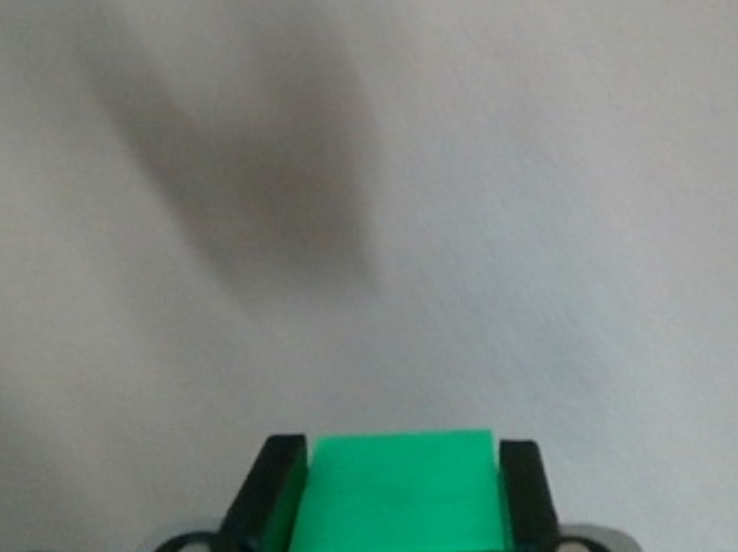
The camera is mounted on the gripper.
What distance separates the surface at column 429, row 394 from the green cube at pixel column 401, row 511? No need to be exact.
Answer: about 10 centimeters
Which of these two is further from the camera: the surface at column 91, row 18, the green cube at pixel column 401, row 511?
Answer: the surface at column 91, row 18
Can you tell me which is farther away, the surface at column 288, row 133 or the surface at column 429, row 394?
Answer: the surface at column 429, row 394
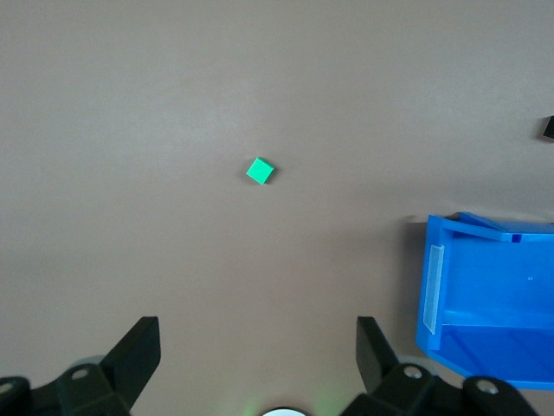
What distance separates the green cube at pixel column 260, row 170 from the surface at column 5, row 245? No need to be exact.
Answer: about 54 centimeters
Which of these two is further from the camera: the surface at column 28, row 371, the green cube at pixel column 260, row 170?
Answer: the surface at column 28, row 371
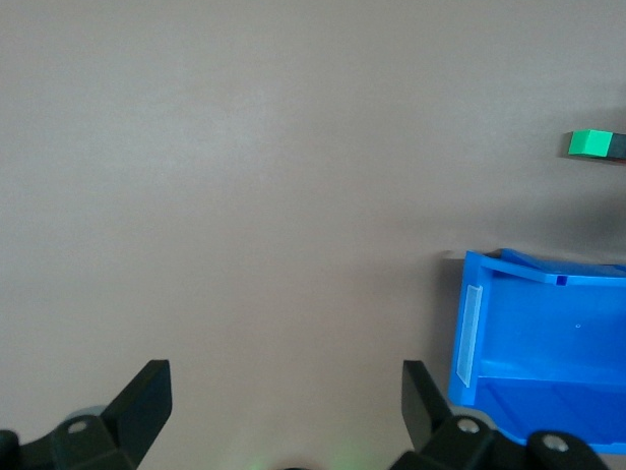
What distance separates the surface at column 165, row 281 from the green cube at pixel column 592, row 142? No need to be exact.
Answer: about 67 centimeters
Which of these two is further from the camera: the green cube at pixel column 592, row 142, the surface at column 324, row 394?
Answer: the surface at column 324, row 394
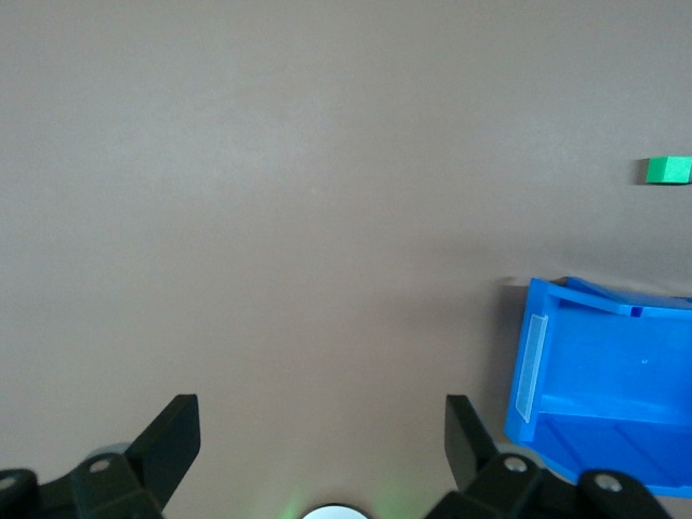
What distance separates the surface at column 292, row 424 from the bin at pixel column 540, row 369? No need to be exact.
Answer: about 39 centimeters
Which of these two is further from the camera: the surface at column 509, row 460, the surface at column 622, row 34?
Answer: the surface at column 622, row 34
